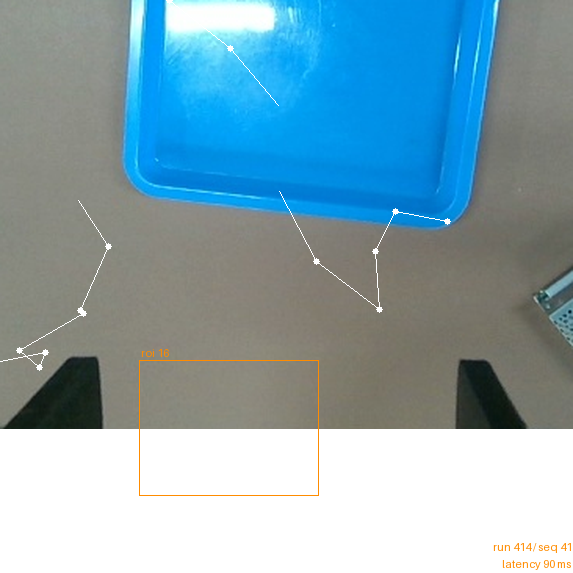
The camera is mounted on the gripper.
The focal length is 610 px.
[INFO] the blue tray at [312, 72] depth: 22.7 inches.
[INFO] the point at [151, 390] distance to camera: 26.6 inches.
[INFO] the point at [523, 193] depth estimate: 23.3 inches.
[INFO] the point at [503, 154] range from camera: 23.0 inches.
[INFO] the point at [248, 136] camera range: 23.5 inches.
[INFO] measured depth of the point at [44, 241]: 25.3 inches.
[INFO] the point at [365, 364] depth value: 25.5 inches.
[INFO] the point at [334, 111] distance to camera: 23.0 inches.
